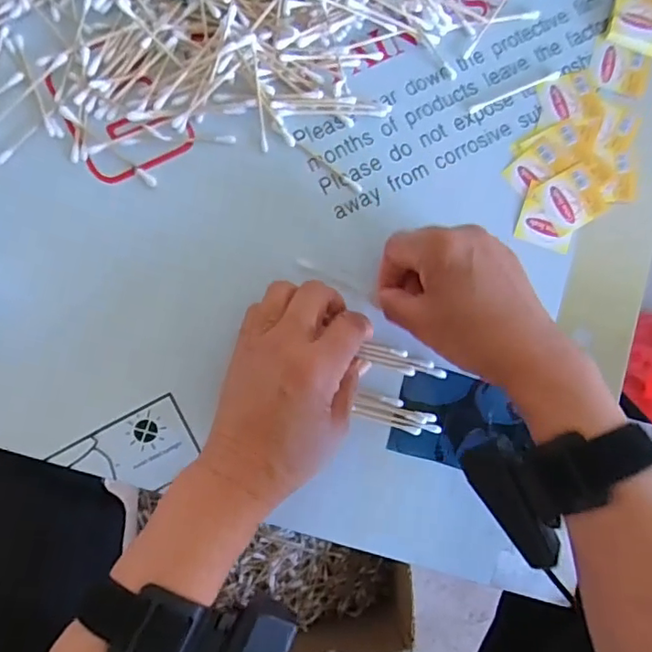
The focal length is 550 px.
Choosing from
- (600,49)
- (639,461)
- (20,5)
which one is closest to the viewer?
(639,461)

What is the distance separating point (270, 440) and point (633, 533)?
175mm

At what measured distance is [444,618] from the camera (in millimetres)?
762

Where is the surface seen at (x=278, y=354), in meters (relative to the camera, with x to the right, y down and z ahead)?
(-0.025, 0.015, 0.299)

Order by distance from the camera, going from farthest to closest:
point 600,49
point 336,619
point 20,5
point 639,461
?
point 336,619 → point 600,49 → point 20,5 → point 639,461

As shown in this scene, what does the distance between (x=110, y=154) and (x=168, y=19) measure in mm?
98

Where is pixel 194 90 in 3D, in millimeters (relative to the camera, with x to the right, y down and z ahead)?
(-86, -153, 364)

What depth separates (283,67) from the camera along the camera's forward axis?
0.370 meters

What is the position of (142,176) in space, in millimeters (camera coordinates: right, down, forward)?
(-118, -96, 361)

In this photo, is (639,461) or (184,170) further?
(184,170)

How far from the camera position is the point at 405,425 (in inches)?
14.10

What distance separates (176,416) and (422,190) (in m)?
0.220

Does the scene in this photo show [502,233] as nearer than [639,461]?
No

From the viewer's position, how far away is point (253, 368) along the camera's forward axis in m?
0.303

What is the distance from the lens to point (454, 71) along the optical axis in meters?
0.386

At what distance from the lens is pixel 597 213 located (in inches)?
15.02

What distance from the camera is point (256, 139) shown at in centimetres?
37.1

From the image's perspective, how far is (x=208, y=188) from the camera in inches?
14.56

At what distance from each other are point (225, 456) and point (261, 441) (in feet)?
0.070

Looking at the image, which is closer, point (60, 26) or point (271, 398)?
point (271, 398)

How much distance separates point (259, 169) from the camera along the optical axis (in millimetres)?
372

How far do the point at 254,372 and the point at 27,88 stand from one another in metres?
0.237

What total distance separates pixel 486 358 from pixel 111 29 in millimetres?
316
